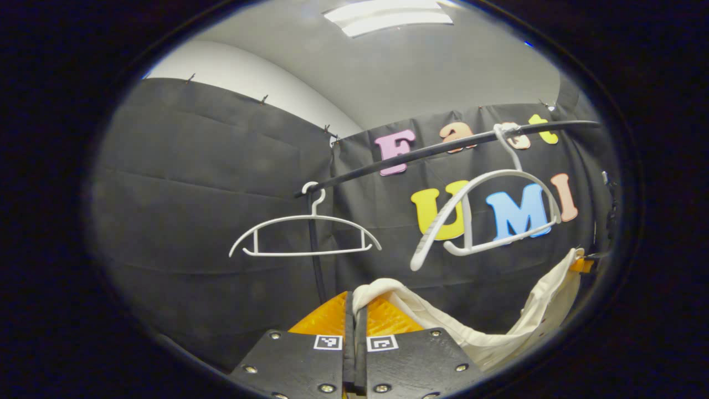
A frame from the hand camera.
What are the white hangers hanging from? They are hanging from a dark rail.
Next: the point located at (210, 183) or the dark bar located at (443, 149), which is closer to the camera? The dark bar
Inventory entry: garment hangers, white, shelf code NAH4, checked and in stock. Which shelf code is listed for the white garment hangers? The listed shelf code is NAH4.
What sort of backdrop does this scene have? The backdrop is black fabric hung up like a curtain, below a pale ceiling.
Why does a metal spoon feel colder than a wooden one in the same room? Metal conducts heat away from your hand faster than wood does, so it feels colder.
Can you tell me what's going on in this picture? A gripper with black and orange fingers holds a cream-coloured cloth near two white hangers on a dark rail, with colourful letters on a black curtain behind.
